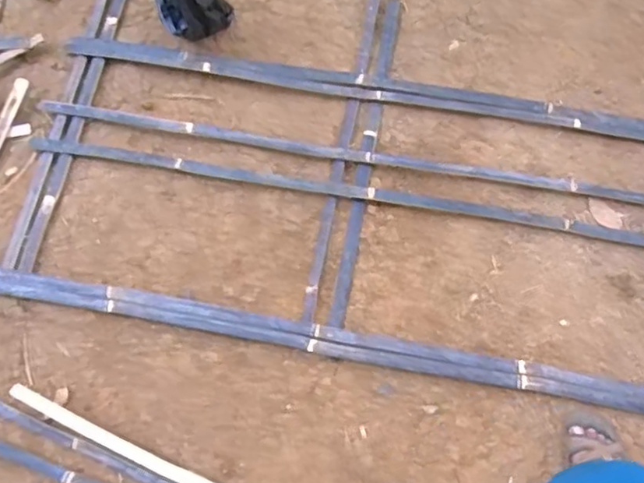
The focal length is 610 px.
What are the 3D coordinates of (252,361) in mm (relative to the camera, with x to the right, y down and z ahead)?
(-139, 250, 1301)

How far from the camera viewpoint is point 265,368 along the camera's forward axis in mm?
1292

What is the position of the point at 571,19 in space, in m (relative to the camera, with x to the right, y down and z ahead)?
(0.609, -0.540, 1.405)

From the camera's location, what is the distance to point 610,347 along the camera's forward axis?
1.206m

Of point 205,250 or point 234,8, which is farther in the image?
point 234,8

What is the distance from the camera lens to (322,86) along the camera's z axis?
56.41 inches

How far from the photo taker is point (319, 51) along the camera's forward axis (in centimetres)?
147.3

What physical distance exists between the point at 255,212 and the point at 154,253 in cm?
23.7

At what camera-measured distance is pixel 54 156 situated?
1.474 meters

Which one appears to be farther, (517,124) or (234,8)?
(234,8)

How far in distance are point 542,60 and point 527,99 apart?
0.398 feet

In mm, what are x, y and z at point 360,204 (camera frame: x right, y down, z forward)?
(89, -83, 1345)

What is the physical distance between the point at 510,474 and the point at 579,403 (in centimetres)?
19.6

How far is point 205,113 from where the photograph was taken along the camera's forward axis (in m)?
1.470

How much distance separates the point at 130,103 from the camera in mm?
1480

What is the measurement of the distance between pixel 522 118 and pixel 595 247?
0.334 meters

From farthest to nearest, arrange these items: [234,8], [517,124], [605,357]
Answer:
1. [234,8]
2. [517,124]
3. [605,357]

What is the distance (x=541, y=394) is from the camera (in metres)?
1.203

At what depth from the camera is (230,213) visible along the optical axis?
1.393 metres

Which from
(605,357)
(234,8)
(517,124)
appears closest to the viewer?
(605,357)

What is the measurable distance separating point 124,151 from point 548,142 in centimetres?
98.2

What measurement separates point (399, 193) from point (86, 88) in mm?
798
